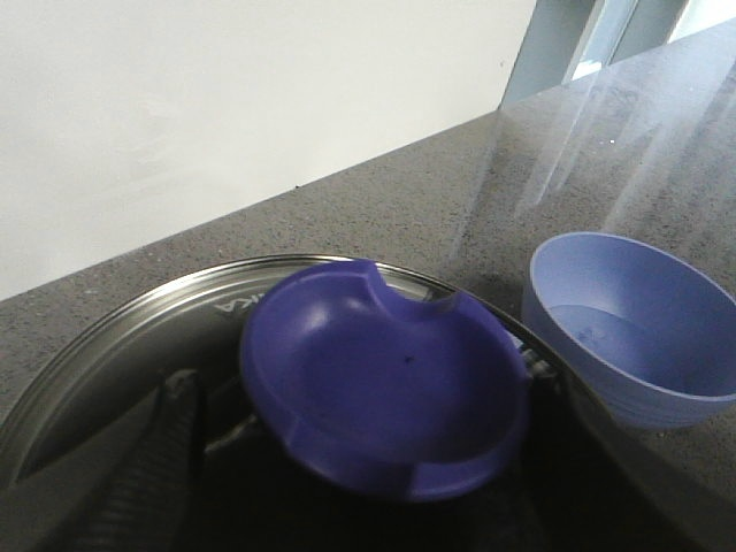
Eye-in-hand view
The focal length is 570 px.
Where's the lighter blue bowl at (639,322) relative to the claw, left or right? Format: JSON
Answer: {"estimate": "right"}
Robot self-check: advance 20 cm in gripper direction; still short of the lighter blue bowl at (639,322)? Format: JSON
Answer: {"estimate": true}
